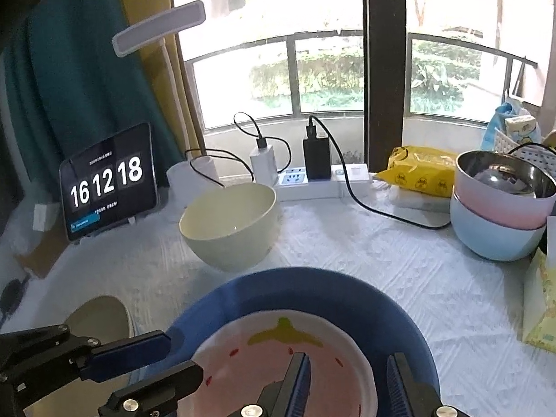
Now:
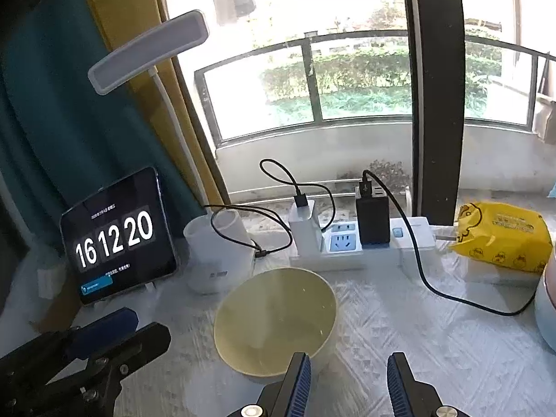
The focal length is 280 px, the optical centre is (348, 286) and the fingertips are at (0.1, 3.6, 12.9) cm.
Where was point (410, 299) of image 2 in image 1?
[344, 216]
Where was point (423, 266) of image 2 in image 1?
[353, 188]
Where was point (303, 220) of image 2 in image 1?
[261, 154]
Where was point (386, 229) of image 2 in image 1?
[328, 166]
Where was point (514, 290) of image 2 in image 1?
[437, 213]
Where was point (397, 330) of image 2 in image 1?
[329, 235]
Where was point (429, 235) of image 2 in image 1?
[366, 174]
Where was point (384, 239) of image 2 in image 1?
[326, 175]
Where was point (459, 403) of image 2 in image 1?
[377, 286]
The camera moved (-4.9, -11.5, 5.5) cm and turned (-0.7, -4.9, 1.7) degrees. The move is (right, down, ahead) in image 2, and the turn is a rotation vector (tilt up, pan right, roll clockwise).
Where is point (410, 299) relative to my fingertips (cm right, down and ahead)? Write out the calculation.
Match in image 1: (344, 216)
Lens distortion: small
Without the rotation = (344, 216) rotated by (0.7, 4.9, -1.7) degrees = (366, 212)
Disparity in y = 212 - 299 = -87 px
Pixels from centre = 212 - 286 = -74 px
Depth = (focal length * move down - pixels from centre * move ahead) / disparity = (280 * (-11.5) - (-74) * 5.5) / (-87) = (-3220 - (-407)) / (-87) = -2813 / (-87) = 32.3 cm
Right of the camera ~ 7.3 cm
Down from the camera ~ 1.6 cm
Offset = (right, down, depth) - fingertips = (7.3, 1.6, 32.3) - (0.1, 3.6, 12.9) = (7.2, -2.0, 19.4) cm
Would closing now pinch that exact spot? no
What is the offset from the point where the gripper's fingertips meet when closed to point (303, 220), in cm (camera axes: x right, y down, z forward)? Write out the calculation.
Match in image 1: (261, 154)
Lens distortion: too large to triangulate
Depth by eye ~ 30.9 cm
Right of the camera ~ -5.1 cm
Down from the camera ~ -7.5 cm
Offset = (right, down, depth) - fingertips = (-5.1, -7.5, 30.9) - (0.1, 3.6, 12.9) = (-5.2, -11.1, 18.0) cm
Would closing now pinch that exact spot? no
